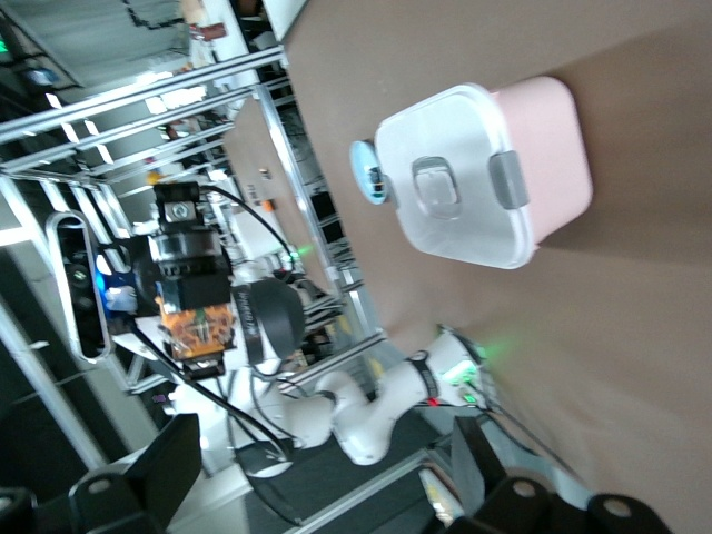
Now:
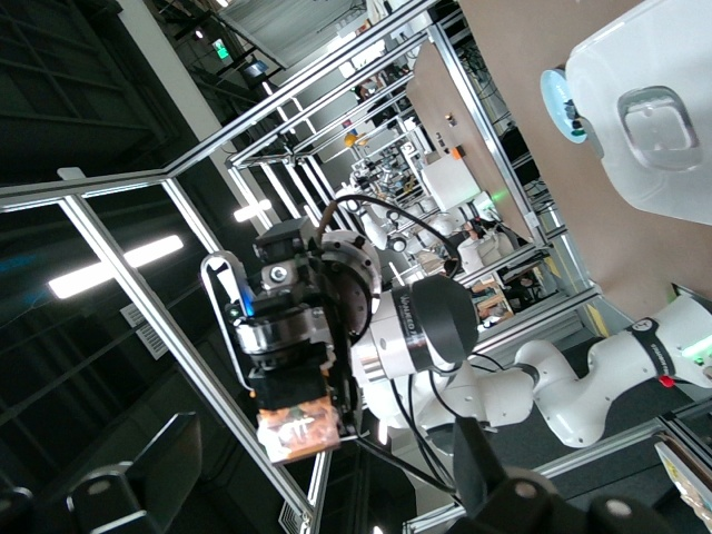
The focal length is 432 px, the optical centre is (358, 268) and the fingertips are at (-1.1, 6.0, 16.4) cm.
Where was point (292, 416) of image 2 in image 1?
[197, 319]
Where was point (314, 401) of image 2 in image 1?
[218, 307]
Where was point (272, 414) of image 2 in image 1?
[180, 314]
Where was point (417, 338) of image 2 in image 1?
[254, 330]
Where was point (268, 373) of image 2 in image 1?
[176, 278]
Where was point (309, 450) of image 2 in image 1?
[209, 350]
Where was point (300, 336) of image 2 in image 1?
[208, 251]
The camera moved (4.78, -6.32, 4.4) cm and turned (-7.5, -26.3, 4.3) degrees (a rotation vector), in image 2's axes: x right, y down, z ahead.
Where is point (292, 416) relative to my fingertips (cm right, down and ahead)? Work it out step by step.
In image 1: (197, 319)
Lens distortion: small
Without the rotation = (197, 319) rotated by (7.5, 26.3, -4.3) degrees = (405, 264)
Shift in y = 264 − 416 = -152 px
Pixels from centre = 264 − 268 = -4 px
Depth = (focal length × move down − pixels from centre × move ahead) ÷ shift = (432 × (-6.32) − (-4) × 4.4) ÷ (-152) = (-2730.24 − (-17.6)) ÷ (-152) = -2712.64 ÷ (-152) = 17.8 cm
Right of the camera = (x − centre x) × depth ÷ focal length = (292 − 358) × 17.8 ÷ 432 = -2.7 cm
Down from the camera = (y − centre y) × depth ÷ focal length = (416 − 268) × 17.8 ÷ 432 = 6.1 cm
From the fingertips = (right, down, depth) − fingertips = (-2.7, 6.1, 17.8) − (-1.1, 6.0, 16.4) = (-1.6, 0.1, 1.4) cm
Would the fingertips close on that exact spot? maybe
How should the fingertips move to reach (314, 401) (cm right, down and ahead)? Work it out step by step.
In image 1: (218, 307)
Lens distortion: small
Without the rotation = (218, 307) rotated by (7.5, 26.3, -4.3) degrees = (423, 252)
Shift in y = 252 − 401 = -149 px
Pixels from centre = 252 − 268 = -16 px
Depth = (focal length × move down − pixels from centre × move ahead) ÷ shift = (432 × (-6.32) − (-16) × 4.4) ÷ (-149) = (-2730.24 − (-70.4)) ÷ (-149) = -2659.84 ÷ (-149) = 17.9 cm
Right of the camera = (x − centre x) × depth ÷ focal length = (314 − 358) × 17.9 ÷ 432 = -1.8 cm
Down from the camera = (y − centre y) × depth ÷ focal length = (401 − 268) × 17.9 ÷ 432 = 5.5 cm
From the fingertips = (right, down, depth) − fingertips = (-1.8, 5.5, 17.9) − (-1.1, 6.0, 16.4) = (-0.7, -0.5, 1.5) cm
Would the fingertips close on that exact spot? no
